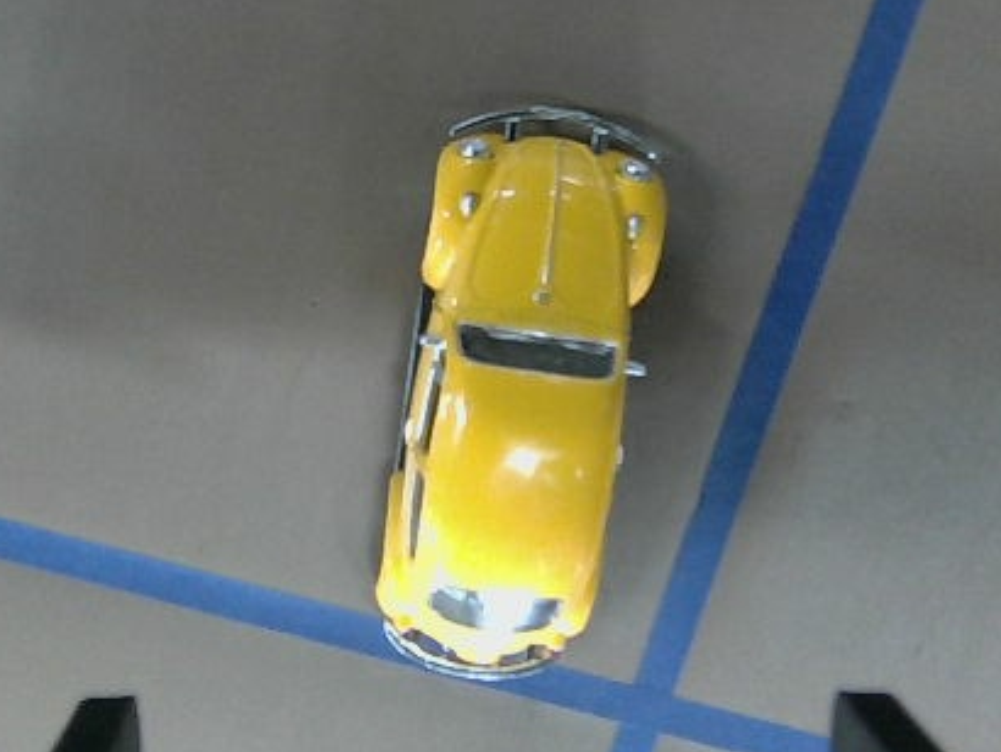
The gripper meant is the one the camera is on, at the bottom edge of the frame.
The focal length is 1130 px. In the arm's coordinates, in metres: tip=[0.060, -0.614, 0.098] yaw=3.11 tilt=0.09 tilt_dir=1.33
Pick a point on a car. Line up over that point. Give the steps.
Car: at (548, 203)
Going straight down, the gripper lands at: (474, 554)
Error right in the picture ≈ 0.014 m
Error up in the picture ≈ 0.065 m
Picture right, in the arm's axes = (cos(yaw), sin(yaw)) = (cos(3.11), sin(3.11)) = (-1.000, 0.032)
Picture up, in the arm's axes = (-sin(yaw), cos(yaw)) = (-0.032, -1.000)
Move = error right * picture right + error up * picture up = 0.014 * (-1.000, 0.032) + 0.065 * (-0.032, -1.000) = (-0.016, -0.065) m
Target = tip + move = (0.060, -0.614) + (-0.016, -0.065) = (0.044, -0.679) m
Length of the move = sqrt((-0.016)^2 + (-0.065)^2) = 0.067 m
Lined up before moving (within 0.02 m)? 0.067 >= 0.02, so no
